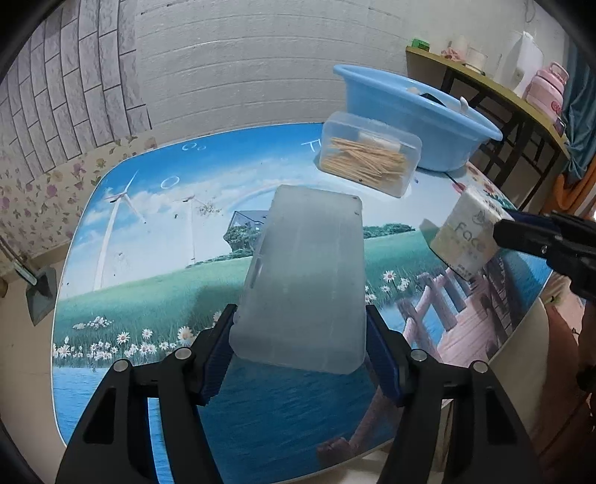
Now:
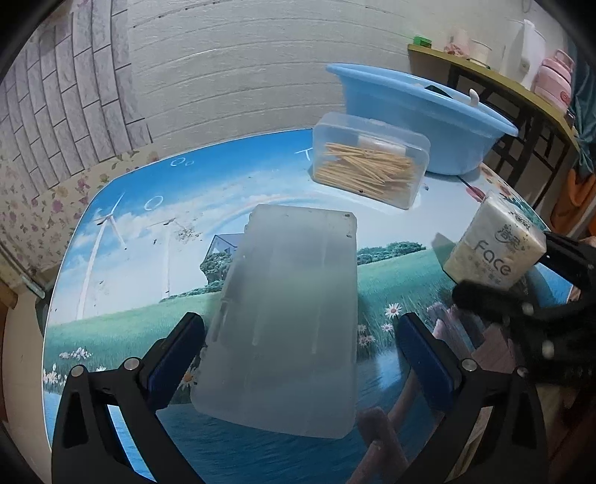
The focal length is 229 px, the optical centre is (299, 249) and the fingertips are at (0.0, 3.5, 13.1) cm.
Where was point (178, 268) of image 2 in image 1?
[201, 239]
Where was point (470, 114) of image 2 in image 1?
[459, 120]
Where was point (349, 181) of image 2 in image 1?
[350, 171]
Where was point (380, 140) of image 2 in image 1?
[379, 138]
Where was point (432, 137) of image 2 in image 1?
[424, 138]
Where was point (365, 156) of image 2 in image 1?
[365, 151]
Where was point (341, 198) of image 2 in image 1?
[343, 185]
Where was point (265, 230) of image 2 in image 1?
[289, 206]
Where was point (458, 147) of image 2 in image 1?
[447, 148]
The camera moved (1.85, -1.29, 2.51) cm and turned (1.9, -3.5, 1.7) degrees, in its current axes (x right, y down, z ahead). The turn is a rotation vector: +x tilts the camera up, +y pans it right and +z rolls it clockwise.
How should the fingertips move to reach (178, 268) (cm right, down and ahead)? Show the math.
Match in image 1: (201, 239)
Lens distortion: too large to triangulate
Estimated depth ≈ 13.5 cm
Right of the camera ≈ -8.0 cm
Down from the camera ≈ 1.3 cm
From the fingertips = (right, down, depth) - fingertips = (-8.0, 1.3, 13.5) - (0.0, 3.5, 13.1) = (-8.0, -2.2, 0.4) cm
Is that point where the fingertips would close? no
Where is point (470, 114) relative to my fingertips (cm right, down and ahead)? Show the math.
Match in image 1: (459, 120)
Lens distortion: too large to triangulate
Estimated depth ≈ 11.9 cm
Right of the camera ≈ 13.6 cm
Down from the camera ≈ -10.7 cm
From the fingertips = (right, down, depth) - fingertips = (13.6, -10.7, 11.9) - (0.0, 3.5, 13.1) = (13.6, -14.2, -1.2) cm
Is that point where the fingertips would close? no
